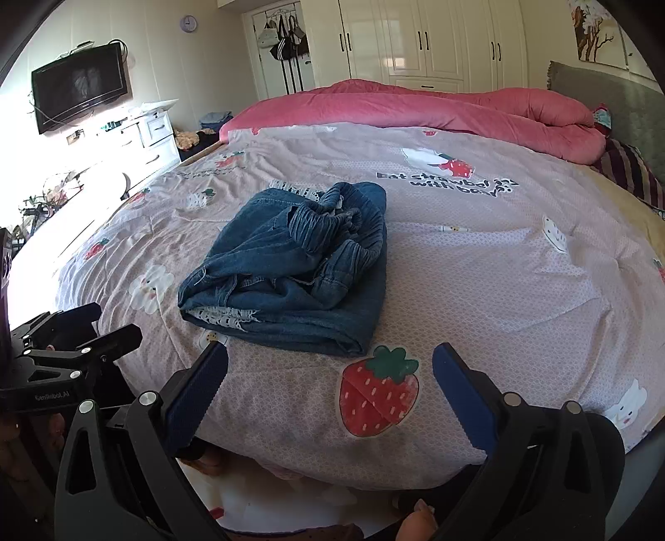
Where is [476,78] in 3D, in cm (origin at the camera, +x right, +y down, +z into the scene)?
(150.8, -201.8, 170.3)

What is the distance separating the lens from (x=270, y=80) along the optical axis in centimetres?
266.5

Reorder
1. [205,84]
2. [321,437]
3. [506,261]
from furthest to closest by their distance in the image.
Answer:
1. [205,84]
2. [506,261]
3. [321,437]

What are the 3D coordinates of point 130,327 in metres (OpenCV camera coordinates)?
(-0.136, 0.036, 0.132)

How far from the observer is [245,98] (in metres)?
2.582

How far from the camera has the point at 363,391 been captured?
164 mm

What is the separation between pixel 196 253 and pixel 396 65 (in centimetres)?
276.7

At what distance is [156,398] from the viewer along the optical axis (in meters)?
0.061

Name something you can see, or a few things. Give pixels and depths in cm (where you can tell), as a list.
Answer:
- grey headboard (615, 99)
- wall TV (78, 93)
- rolled pink quilt (415, 112): 62.6 cm

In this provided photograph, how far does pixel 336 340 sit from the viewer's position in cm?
18.1

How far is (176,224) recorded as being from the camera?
0.397m

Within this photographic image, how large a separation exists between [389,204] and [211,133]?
1903mm

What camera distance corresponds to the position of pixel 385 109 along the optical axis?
2.149 feet

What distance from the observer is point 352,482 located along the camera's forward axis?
0.158 meters

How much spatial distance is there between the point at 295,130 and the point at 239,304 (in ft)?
2.336

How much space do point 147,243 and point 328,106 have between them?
708mm

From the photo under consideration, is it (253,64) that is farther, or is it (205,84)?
(253,64)

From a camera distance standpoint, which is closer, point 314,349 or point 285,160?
point 314,349
